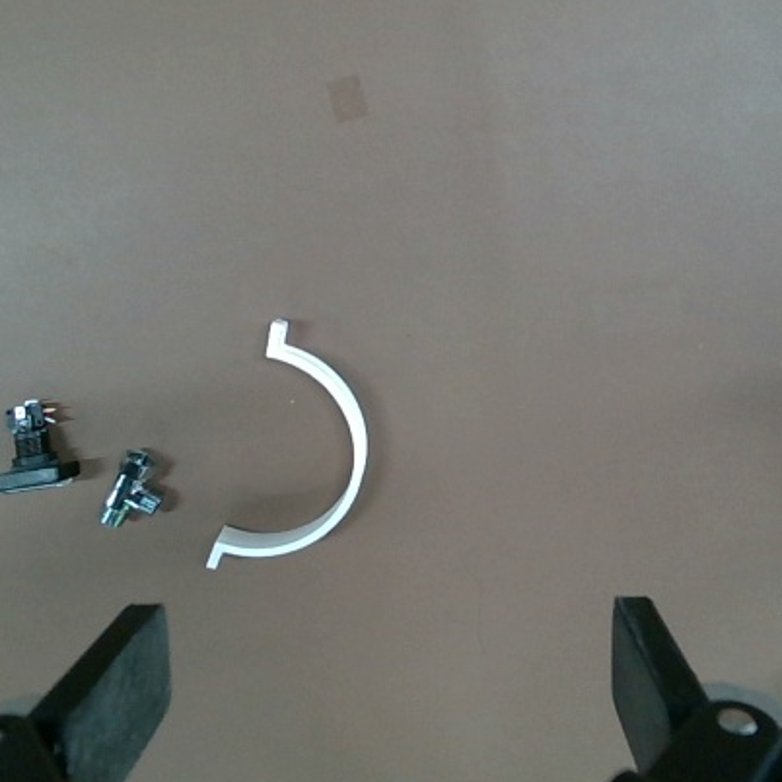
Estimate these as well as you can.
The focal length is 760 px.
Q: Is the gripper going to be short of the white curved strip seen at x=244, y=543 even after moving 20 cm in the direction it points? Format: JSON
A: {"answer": true}
